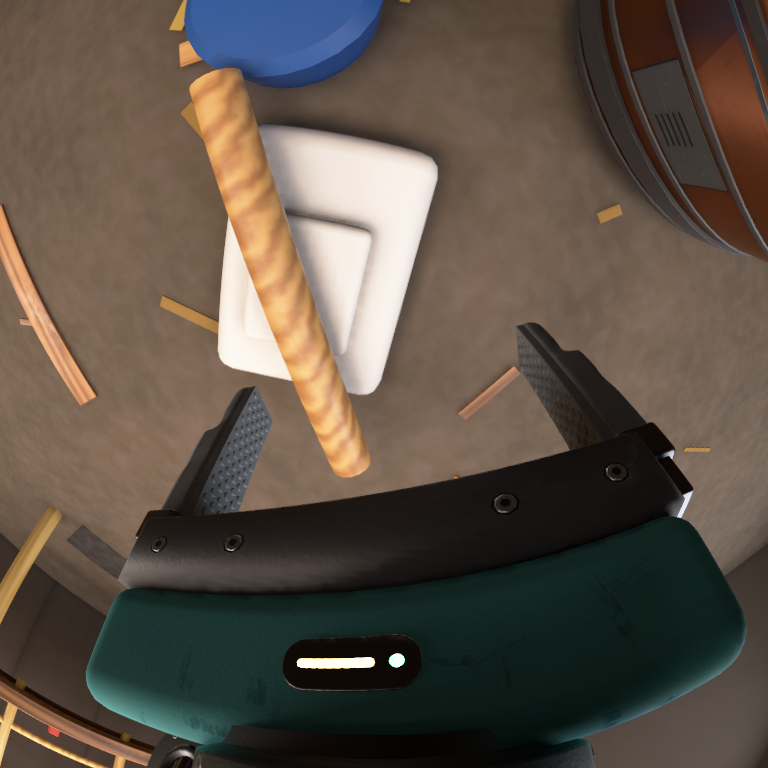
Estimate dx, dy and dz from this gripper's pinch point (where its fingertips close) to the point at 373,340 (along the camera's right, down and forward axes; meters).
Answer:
(-0.017, -0.065, 0.429)

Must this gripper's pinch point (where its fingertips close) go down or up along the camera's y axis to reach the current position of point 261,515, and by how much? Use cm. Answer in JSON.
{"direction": "down", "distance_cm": 2.9}

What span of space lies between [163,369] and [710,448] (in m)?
1.487

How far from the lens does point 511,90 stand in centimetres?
43.1

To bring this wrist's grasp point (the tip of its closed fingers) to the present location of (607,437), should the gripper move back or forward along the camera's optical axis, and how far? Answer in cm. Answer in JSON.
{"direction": "back", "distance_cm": 7.5}

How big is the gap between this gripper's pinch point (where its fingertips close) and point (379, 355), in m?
0.449

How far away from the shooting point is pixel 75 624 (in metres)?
1.365

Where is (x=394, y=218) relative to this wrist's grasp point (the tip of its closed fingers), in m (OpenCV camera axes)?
(0.014, -0.229, 0.332)

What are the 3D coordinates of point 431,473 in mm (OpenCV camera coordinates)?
(108, 204, 823)

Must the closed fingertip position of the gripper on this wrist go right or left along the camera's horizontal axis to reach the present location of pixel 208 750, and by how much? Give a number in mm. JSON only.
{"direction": "left", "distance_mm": 23}

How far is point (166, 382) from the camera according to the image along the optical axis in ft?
2.300

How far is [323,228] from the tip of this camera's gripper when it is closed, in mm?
383

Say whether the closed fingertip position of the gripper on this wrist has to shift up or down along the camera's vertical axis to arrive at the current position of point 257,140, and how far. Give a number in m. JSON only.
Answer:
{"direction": "up", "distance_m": 0.290}

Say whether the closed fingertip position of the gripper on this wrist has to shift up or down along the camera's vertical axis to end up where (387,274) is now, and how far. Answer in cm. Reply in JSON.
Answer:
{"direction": "up", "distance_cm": 15.7}

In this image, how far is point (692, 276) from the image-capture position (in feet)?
1.867

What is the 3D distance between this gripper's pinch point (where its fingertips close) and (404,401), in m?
0.573

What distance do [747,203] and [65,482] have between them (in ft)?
5.608

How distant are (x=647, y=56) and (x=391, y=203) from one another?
0.398 metres

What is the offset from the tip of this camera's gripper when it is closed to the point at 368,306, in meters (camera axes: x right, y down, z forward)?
(-0.024, -0.114, 0.400)

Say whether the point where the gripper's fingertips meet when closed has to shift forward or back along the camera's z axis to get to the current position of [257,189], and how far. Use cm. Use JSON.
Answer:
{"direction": "forward", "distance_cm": 22.6}
